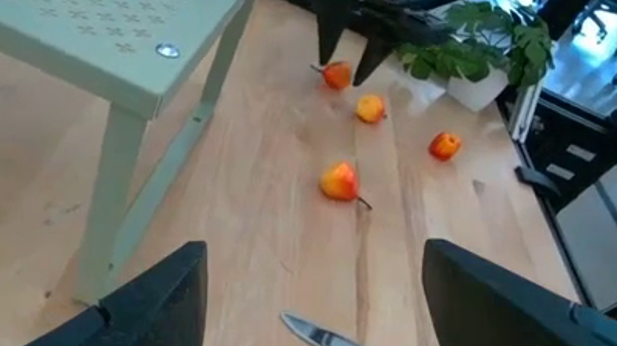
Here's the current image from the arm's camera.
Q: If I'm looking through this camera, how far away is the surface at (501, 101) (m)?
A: About 0.727 metres.
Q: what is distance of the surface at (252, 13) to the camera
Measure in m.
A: About 0.621 metres.
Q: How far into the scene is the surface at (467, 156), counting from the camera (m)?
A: About 0.588 metres.
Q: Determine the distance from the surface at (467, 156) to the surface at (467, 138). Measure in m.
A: About 0.045 metres.
